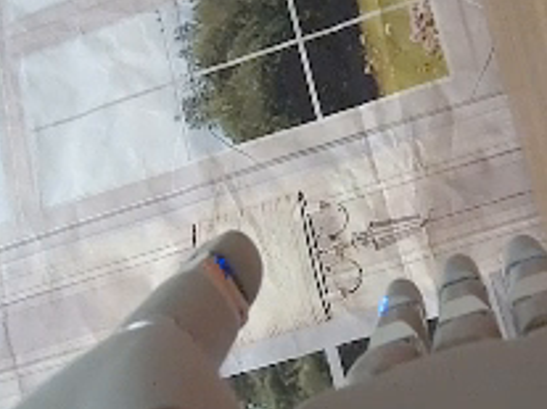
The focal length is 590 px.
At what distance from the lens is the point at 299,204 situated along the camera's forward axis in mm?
546

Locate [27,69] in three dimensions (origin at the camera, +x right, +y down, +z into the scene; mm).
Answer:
(-248, -128, 632)

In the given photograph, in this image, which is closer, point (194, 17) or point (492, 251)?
point (492, 251)

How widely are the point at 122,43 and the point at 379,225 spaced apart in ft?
1.010

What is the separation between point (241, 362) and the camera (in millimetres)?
539

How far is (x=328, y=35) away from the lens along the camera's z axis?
0.558 meters

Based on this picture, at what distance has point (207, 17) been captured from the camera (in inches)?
23.21

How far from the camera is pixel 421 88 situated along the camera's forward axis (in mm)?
532

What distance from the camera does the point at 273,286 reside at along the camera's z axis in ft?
1.775

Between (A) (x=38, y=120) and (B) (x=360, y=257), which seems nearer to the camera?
(B) (x=360, y=257)

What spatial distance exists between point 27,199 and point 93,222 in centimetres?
7.7

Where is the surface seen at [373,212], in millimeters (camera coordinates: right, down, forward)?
(94, 6, 530)

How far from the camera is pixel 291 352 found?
53.0 cm

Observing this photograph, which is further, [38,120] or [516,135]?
[38,120]

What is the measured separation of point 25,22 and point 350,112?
355 mm

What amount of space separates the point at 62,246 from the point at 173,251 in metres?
0.114

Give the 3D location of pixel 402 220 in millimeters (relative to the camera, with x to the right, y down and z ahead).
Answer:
(120, 13, 524)

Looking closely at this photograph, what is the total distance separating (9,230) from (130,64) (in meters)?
0.195

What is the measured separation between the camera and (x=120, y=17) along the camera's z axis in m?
0.613

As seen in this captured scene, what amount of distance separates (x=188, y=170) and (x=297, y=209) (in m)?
0.112

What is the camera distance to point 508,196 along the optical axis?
1.664 feet
